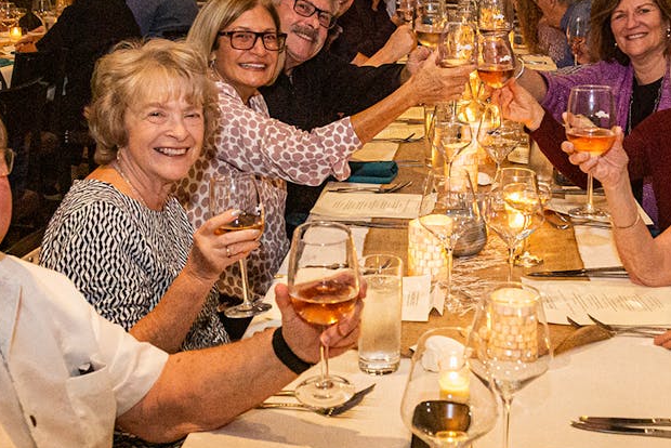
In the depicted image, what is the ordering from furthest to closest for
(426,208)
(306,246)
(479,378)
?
(426,208), (306,246), (479,378)

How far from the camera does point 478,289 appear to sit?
209 centimetres

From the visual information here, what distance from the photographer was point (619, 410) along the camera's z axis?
1542 mm

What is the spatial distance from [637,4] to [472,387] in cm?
279

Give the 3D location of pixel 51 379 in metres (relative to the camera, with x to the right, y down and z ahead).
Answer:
(-0.37, 0.21, 1.46)

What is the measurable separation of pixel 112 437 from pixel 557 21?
5.02 meters

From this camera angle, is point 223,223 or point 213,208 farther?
point 213,208

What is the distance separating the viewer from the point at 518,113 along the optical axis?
3262 mm

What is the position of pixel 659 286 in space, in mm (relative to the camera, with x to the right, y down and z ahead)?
(701, 134, 2246)

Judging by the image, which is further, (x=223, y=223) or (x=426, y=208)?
(x=426, y=208)

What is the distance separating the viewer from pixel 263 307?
81.5 inches

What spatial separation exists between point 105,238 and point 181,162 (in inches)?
13.5

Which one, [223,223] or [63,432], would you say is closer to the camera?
[63,432]

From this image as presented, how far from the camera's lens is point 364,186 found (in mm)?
3219

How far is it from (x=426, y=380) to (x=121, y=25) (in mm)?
4834

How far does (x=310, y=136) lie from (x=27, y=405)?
1.68 m

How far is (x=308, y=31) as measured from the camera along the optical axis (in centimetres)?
395

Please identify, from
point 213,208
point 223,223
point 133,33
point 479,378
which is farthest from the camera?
point 133,33

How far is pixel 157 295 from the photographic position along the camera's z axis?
2143 millimetres

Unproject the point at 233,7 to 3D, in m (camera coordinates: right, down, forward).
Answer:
(-0.29, -0.62, 3.14)

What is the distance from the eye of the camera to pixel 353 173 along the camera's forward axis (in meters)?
3.43

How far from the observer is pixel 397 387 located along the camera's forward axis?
1647 millimetres

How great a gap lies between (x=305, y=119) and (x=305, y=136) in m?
1.04
